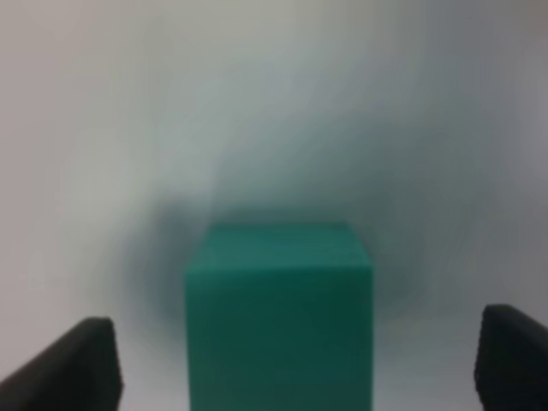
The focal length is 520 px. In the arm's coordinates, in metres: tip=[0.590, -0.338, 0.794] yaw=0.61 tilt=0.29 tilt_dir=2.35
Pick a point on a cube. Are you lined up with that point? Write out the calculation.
Cube: at (279, 317)
Where the gripper would land: (286, 336)
Gap right in the picture ~ -0.001 m
Gap up in the picture ~ 0.008 m
Picture right, in the arm's axes = (cos(yaw), sin(yaw)) = (cos(0.61), sin(0.61)) = (0.820, 0.573)
Picture up, in the arm's axes = (-sin(yaw), cos(yaw)) = (-0.573, 0.820)
Move = gap right * picture right + gap up * picture up = -0.001 * (0.820, 0.573) + 0.008 * (-0.573, 0.820) = (-0.005, 0.006) m
Goal = tip + move = (0.590, -0.338) + (-0.005, 0.006) = (0.585, -0.332) m
Distance to move = sqrt((-0.005)**2 + 0.006**2) = 0.008 m
Lined up (within 0.02 m)? 0.008 < 0.02, so yes
